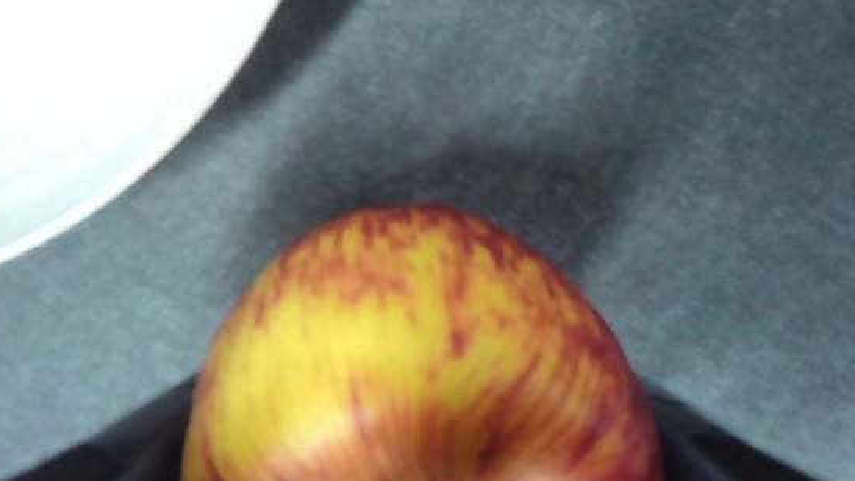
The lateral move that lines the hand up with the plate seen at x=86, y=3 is 5.9 cm to the left.
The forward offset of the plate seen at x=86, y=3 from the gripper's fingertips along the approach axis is 1.8 cm.
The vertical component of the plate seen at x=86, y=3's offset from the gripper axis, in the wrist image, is 6.7 cm up.
